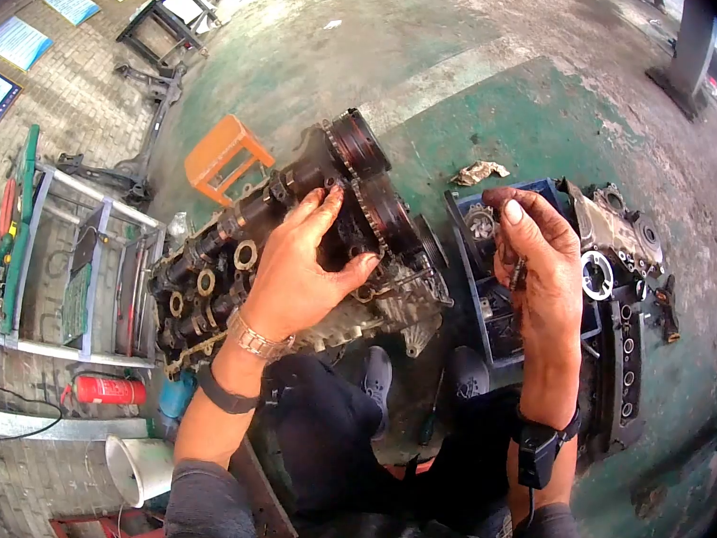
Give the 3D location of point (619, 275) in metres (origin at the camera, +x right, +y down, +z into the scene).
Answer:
(0.729, 0.018, 0.567)

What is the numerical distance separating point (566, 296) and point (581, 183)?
0.808 m

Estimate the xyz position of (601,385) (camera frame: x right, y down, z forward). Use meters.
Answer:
(0.638, 0.301, 0.514)

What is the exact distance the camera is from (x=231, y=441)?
0.864 feet

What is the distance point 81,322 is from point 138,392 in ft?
1.509

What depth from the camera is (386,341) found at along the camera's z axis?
78.4 centimetres

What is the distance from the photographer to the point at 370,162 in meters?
0.284

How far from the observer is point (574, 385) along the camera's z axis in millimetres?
185

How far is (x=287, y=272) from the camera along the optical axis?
0.226 metres

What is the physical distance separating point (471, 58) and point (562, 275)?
4.022 ft

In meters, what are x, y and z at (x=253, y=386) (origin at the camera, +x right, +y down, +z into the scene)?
(-0.099, 0.112, 0.249)

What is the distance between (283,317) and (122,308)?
4.479 feet

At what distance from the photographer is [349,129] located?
0.283 m

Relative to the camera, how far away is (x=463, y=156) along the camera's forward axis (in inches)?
33.42

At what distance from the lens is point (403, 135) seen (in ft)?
3.138

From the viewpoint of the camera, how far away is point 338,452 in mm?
443
